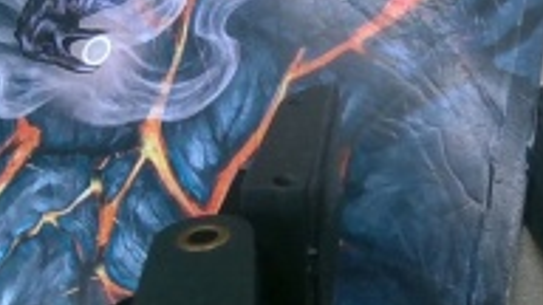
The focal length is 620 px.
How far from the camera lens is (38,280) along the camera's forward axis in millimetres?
109

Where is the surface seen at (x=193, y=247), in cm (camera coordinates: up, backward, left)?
(-1.0, -7.1, 0.8)

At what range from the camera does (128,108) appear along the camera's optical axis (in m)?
0.118

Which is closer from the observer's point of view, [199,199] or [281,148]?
[281,148]

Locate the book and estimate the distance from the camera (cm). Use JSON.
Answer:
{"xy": [137, 38], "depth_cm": 12.7}

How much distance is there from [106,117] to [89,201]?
1.7 centimetres

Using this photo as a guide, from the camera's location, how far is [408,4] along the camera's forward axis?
0.101 metres

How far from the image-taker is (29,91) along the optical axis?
0.133 metres

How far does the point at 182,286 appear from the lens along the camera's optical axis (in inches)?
2.52

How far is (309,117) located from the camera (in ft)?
0.287

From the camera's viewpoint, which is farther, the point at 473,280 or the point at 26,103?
the point at 26,103

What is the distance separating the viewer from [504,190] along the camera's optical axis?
0.084 m

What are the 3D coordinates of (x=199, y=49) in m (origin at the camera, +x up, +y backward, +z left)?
(0.019, -0.118, 0.013)

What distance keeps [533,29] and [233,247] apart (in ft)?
0.188

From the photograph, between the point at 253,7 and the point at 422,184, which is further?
the point at 253,7

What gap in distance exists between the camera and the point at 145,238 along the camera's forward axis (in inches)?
4.07

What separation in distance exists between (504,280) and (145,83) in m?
0.073
